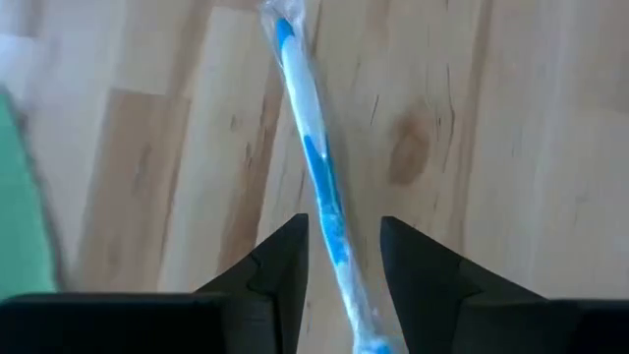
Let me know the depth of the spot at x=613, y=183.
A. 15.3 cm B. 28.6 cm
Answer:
A
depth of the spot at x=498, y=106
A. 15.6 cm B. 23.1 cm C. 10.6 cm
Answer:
A
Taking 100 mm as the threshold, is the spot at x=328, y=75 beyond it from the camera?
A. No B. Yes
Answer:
B
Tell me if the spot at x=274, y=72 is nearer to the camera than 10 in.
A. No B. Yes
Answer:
B
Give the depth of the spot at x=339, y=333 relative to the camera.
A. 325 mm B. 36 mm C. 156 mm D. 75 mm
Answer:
C
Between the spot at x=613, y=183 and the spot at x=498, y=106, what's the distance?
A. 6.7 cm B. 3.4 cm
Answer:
A
